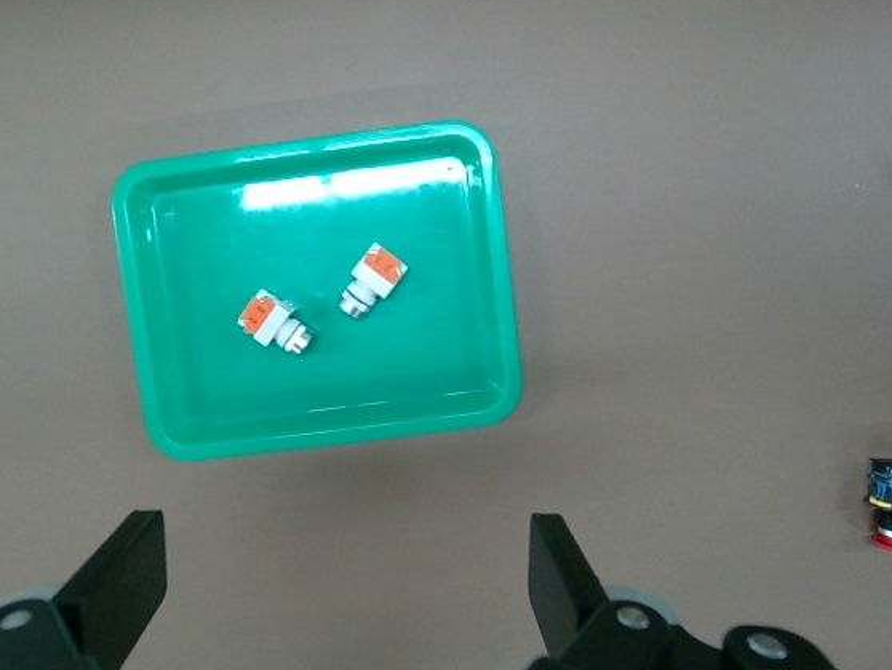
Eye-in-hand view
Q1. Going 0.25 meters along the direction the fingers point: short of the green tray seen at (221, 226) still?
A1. Yes

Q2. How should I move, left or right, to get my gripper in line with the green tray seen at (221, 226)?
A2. Left

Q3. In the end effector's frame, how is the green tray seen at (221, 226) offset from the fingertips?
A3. 0.141 meters left, 0.088 meters up, 0.402 meters forward

